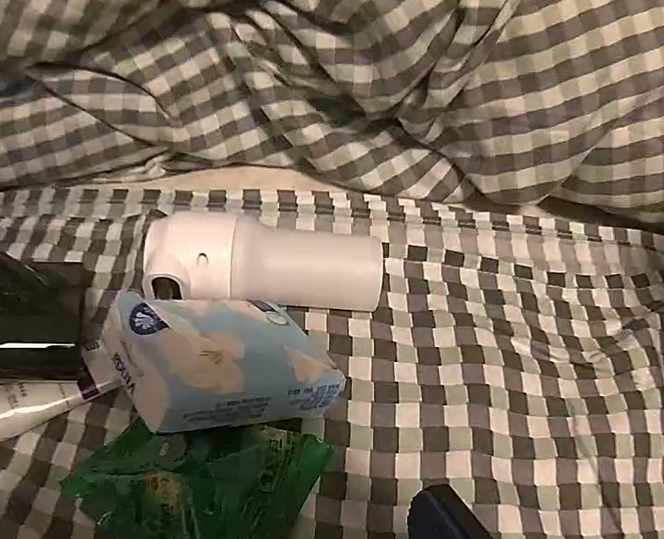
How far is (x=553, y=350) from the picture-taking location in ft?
0.722

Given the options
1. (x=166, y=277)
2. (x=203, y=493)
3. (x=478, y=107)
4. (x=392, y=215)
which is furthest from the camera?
(x=392, y=215)

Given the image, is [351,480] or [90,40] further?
[90,40]

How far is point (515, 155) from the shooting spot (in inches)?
9.82

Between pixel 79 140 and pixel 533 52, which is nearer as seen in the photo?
pixel 533 52

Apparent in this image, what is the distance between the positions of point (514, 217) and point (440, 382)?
111 millimetres

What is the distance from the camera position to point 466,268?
25.1cm

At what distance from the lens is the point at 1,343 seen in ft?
0.522

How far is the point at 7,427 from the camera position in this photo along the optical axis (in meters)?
0.166

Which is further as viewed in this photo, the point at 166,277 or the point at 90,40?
the point at 90,40

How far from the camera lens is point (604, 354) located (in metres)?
0.214

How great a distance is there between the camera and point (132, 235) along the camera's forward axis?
0.806 ft

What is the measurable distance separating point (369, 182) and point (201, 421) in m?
0.174

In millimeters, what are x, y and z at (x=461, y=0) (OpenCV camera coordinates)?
(66, -122, 213)

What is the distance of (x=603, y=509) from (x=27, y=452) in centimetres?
22.6

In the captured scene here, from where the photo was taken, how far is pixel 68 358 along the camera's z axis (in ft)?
0.563

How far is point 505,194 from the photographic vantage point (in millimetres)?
263

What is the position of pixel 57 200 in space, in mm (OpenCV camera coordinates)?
(-153, -43, 267)

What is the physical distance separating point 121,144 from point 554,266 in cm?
24.7

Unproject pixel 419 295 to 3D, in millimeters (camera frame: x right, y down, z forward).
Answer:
(40, 11, 238)

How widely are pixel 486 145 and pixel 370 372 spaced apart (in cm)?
13.1

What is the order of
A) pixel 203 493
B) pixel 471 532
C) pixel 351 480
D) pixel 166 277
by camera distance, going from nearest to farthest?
pixel 471 532
pixel 203 493
pixel 351 480
pixel 166 277

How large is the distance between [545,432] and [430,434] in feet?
0.162
